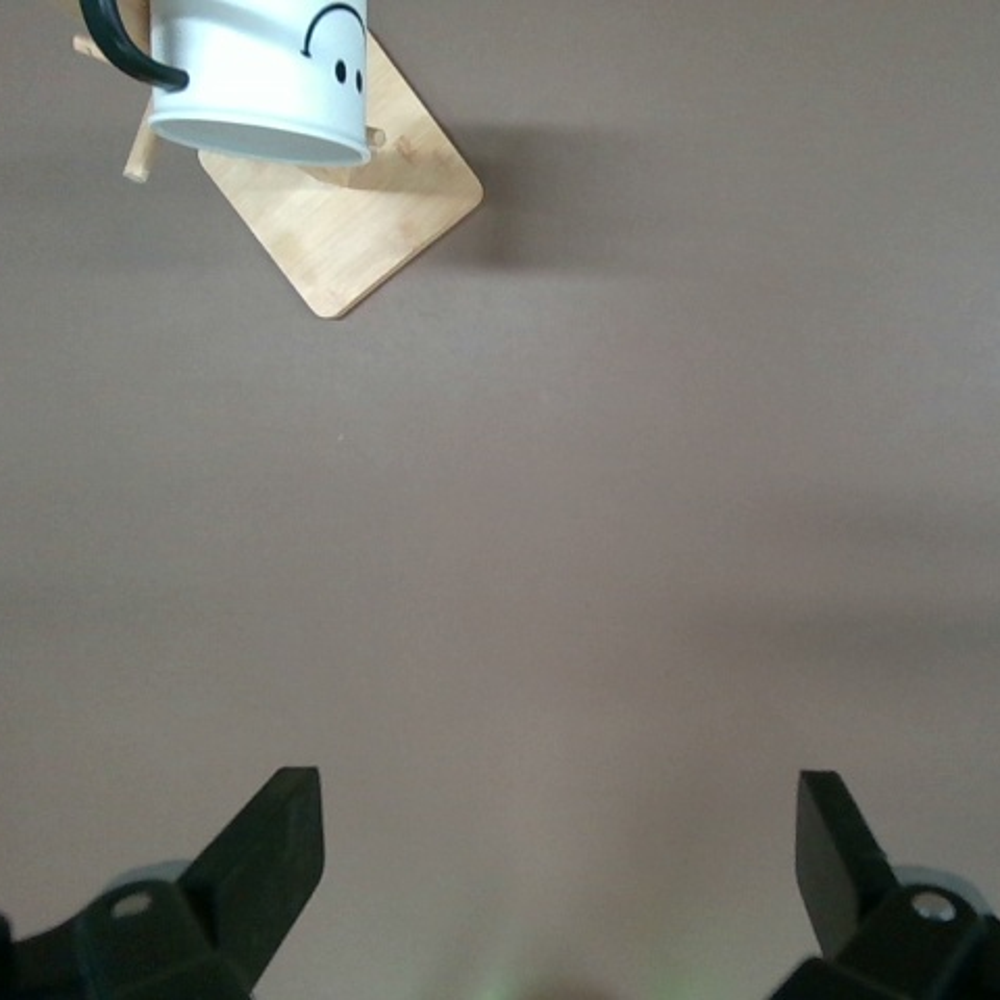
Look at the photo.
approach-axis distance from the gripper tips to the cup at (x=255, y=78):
18cm
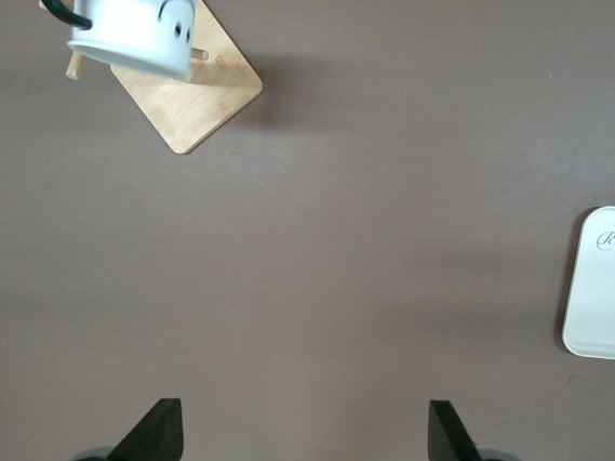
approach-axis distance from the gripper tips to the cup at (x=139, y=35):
16cm
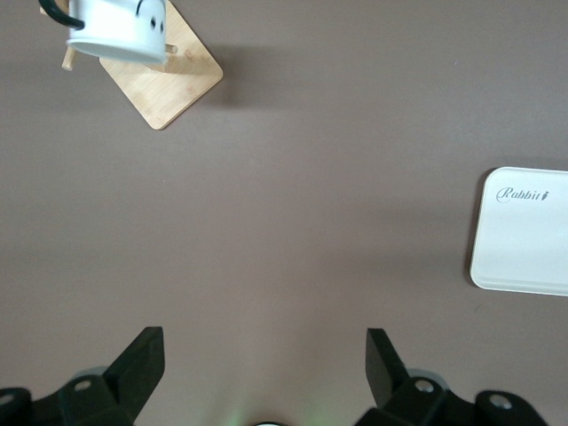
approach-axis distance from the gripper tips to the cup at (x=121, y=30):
17cm
